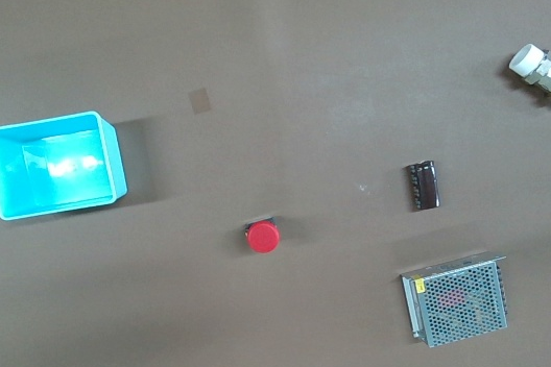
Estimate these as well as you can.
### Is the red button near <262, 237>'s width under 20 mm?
No.

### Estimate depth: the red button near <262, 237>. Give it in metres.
0.489 m.

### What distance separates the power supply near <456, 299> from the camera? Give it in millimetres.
541 mm.

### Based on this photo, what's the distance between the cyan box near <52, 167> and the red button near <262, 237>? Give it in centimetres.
30.4 cm.

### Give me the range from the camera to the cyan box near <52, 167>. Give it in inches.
21.5 in.

